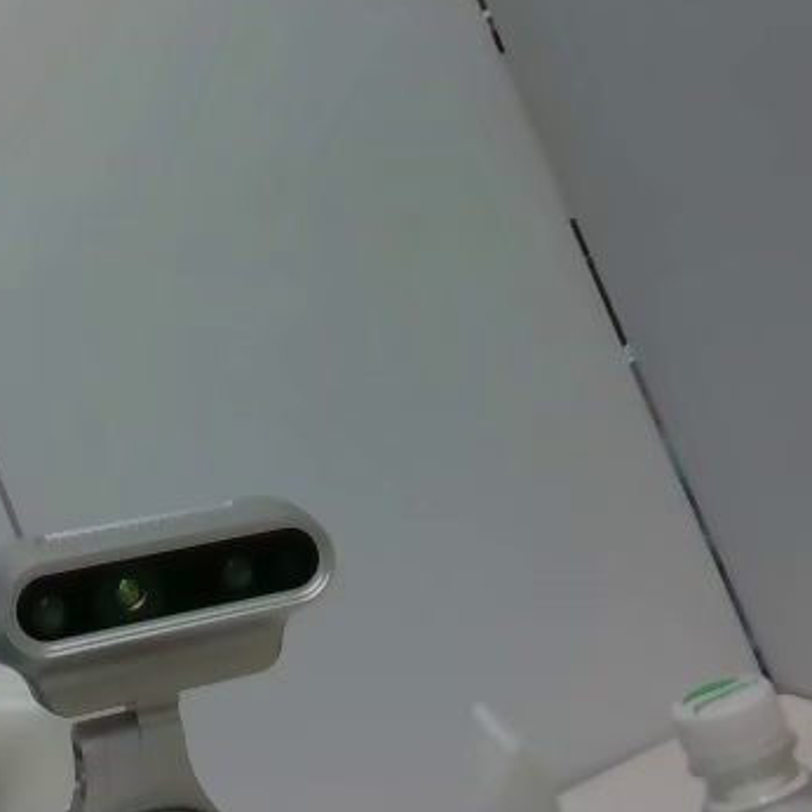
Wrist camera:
- Ignore everything else; how wide is the bottle cap at (731, 721)?
Options: 29 millimeters | 16 millimeters | 52 millimeters
- 29 millimeters
- How far back from the lens is the bottle cap at (731, 721)?
Options: 126 millimeters | 410 millimeters | 227 millimeters | 740 millimeters
- 410 millimeters
